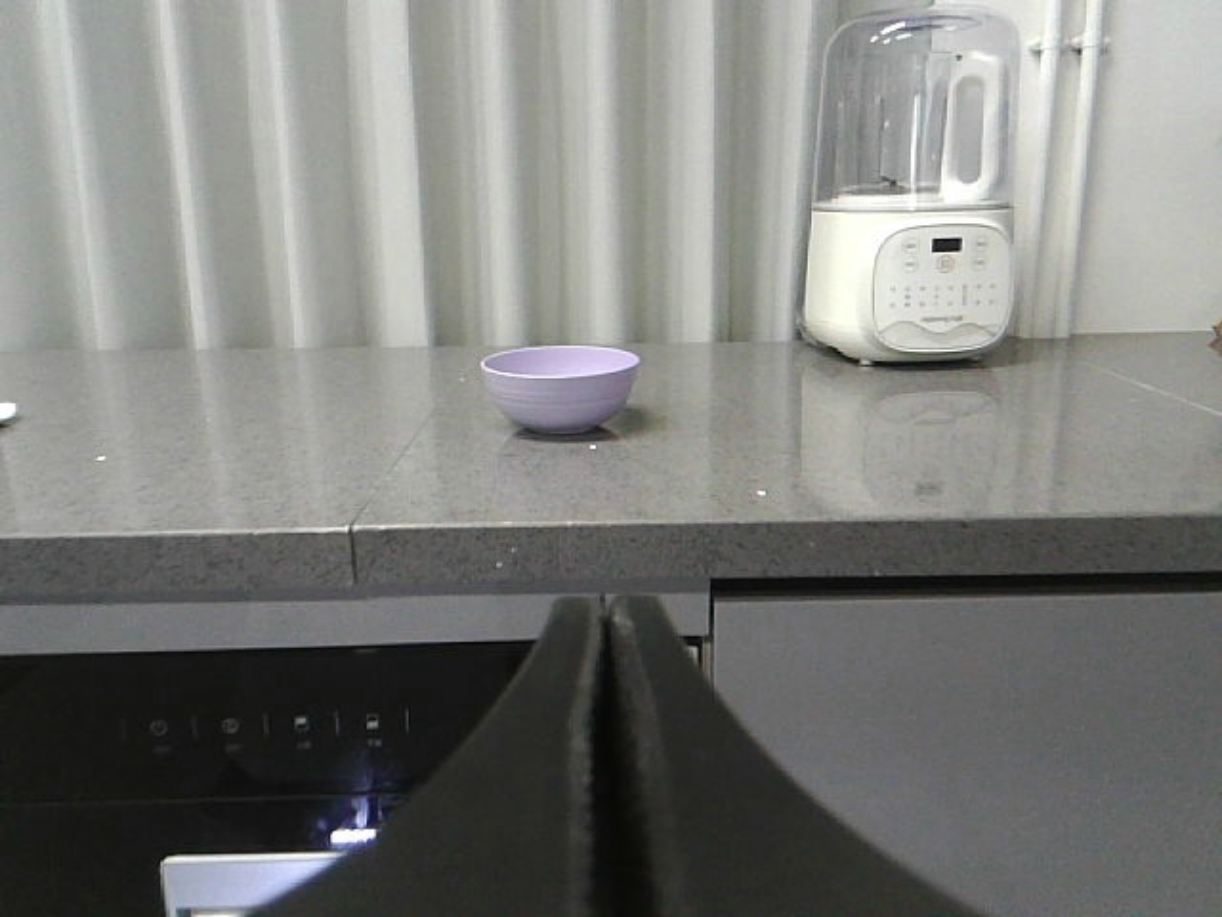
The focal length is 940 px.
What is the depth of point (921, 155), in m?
1.02
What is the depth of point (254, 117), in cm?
115.8
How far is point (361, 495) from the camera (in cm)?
64.2
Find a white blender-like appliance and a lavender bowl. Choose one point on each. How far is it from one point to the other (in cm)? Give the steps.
White blender-like appliance: at (909, 258), depth ≈ 96.4 cm
Lavender bowl: at (566, 386), depth ≈ 73.0 cm
Gap in the image plane ≈ 36.6 cm
Depth gap = 96.4 - 73.0 = 23.4 cm
Distance = √(gap in the image plane² + depth gap²) = √(36.6² + 23.4²) = 43.4 cm
